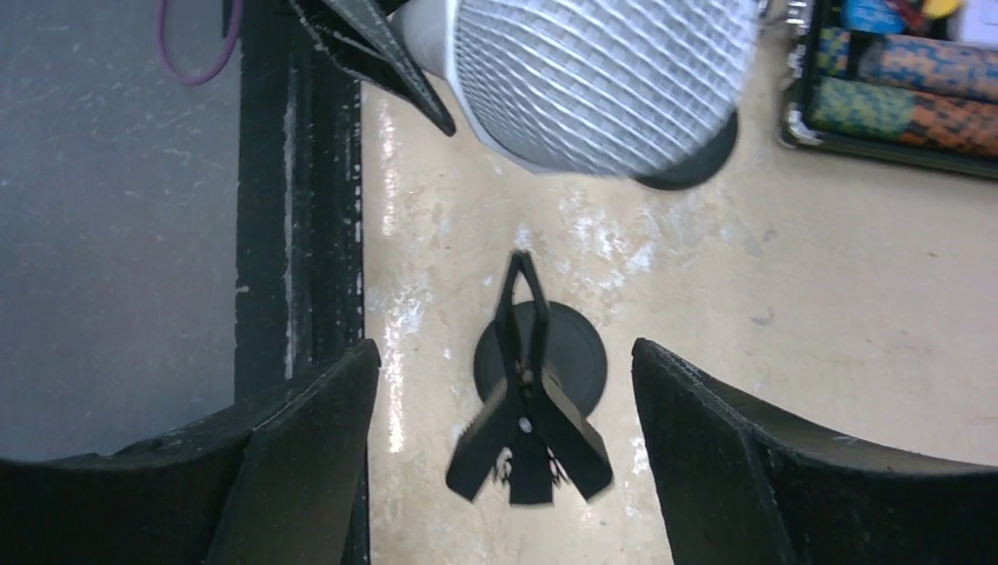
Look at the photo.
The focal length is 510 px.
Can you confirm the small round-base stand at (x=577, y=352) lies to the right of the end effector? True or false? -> true
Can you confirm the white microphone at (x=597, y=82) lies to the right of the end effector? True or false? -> true
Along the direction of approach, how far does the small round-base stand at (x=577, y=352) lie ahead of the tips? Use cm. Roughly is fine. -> Around 16 centimeters to go.
